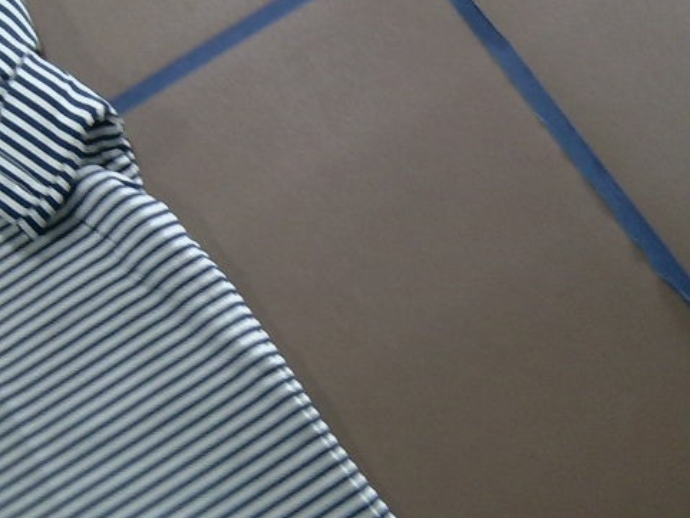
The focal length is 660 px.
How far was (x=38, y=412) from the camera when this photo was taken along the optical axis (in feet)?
0.87

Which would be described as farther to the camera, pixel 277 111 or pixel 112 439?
pixel 277 111

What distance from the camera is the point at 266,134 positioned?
301 mm

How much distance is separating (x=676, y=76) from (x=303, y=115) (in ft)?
0.54

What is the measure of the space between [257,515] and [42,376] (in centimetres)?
10.7

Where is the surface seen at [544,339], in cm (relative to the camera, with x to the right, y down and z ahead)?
(8.1, 3.3, 27.4)

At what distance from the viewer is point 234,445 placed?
0.26 metres

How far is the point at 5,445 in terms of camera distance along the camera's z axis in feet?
0.86

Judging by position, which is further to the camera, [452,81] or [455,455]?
[452,81]

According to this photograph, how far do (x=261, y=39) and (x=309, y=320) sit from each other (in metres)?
0.14

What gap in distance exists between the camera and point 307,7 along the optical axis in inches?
12.46

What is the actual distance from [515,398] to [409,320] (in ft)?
0.17

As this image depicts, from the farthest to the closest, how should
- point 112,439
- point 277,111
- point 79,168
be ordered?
1. point 277,111
2. point 79,168
3. point 112,439

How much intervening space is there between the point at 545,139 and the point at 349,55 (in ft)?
0.31

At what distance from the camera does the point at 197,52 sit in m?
0.31

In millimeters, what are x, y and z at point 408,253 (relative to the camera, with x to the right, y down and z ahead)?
(27, -2, 285)

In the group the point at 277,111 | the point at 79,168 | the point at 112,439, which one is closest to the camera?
the point at 112,439

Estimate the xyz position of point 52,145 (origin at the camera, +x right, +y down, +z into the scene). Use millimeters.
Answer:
(-127, -49, 282)

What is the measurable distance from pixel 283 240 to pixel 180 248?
45 mm

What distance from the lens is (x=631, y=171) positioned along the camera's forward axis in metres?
0.29

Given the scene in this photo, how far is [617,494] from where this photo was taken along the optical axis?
25.9cm

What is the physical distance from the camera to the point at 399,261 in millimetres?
285
